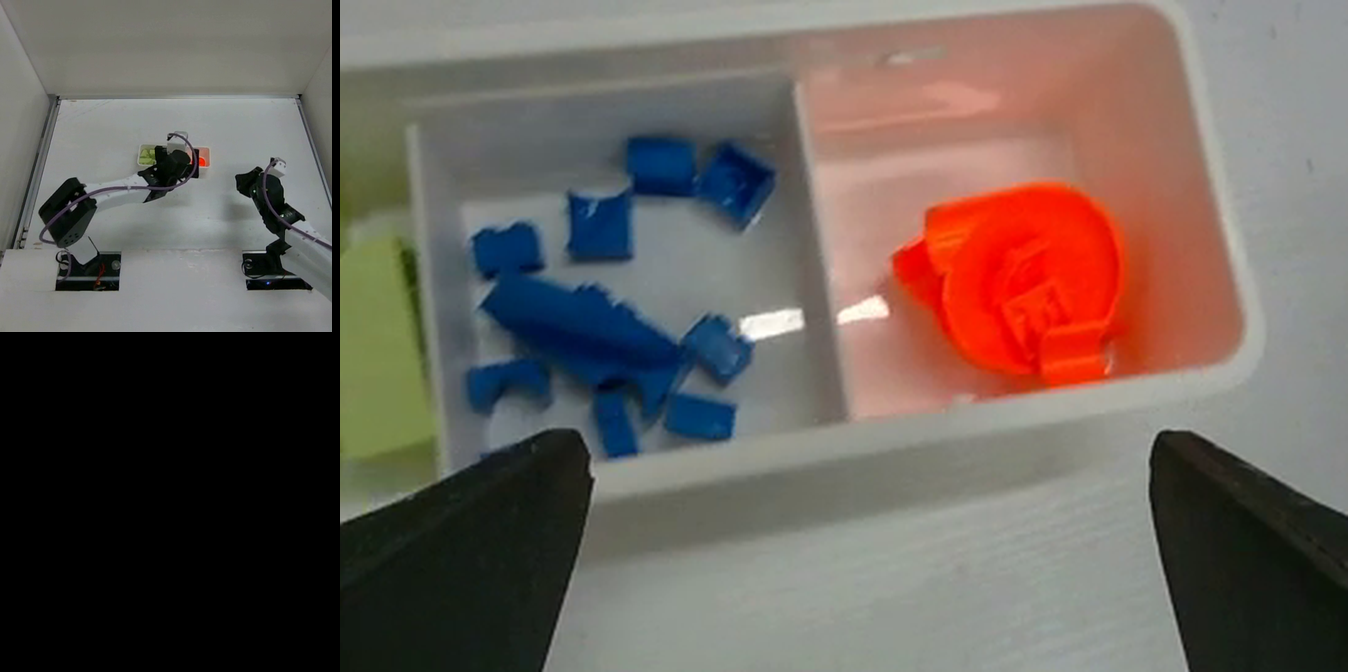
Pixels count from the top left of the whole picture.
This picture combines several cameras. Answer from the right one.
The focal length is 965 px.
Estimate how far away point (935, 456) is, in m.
0.258
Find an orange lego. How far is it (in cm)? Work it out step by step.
Position in the image: (1017, 277)
Edge pixels: (904, 285), (1125, 285)
Size in pixels = 1125 − 904 = 221 px
Physical size ≈ 5.5 cm
Depth = focal length × physical size / size in pixels = 965 × 5.5 / 221 = 24.0 cm
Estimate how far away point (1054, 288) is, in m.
0.239
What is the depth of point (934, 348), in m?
0.259
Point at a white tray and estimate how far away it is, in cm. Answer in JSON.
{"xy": [1208, 228], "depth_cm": 21.8}
